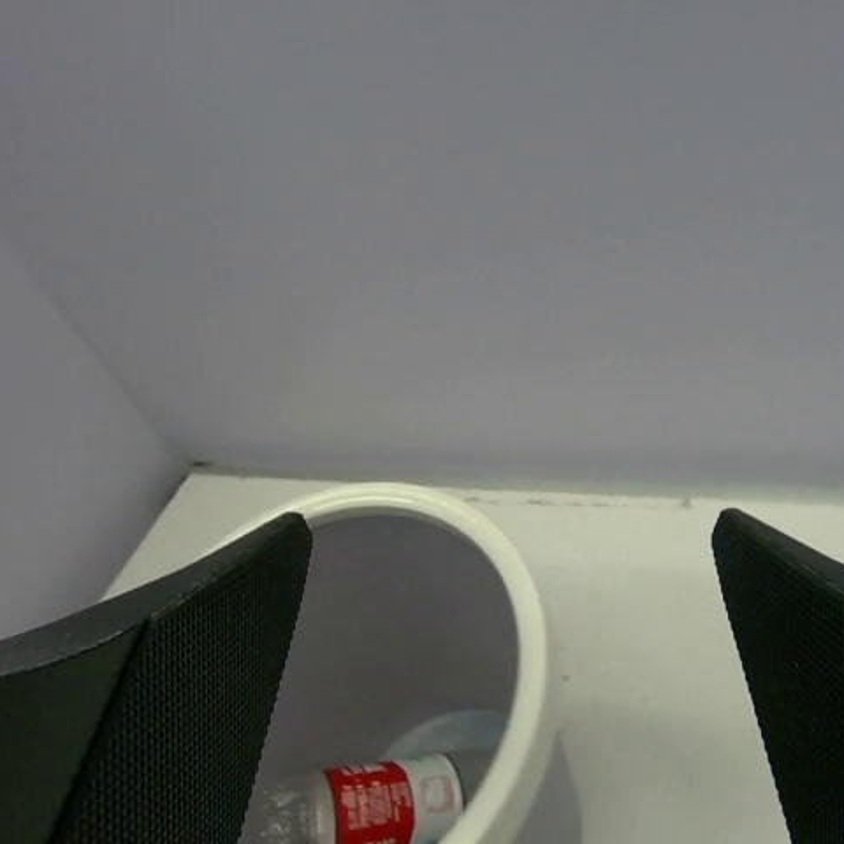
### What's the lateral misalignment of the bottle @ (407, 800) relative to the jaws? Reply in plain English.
I need to move sideways to line up with the bottle @ (407, 800), and the move is 0.071 m to the left.

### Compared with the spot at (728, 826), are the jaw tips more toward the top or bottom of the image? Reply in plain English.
The jaw tips are closer to the top edge than the spot at (728, 826).

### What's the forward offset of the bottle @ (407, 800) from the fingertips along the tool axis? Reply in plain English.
Counting only the direction the gripper points, the bottle @ (407, 800) is ahead of the jaw tips by 0.021 m.

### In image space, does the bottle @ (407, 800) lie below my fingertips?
Yes.

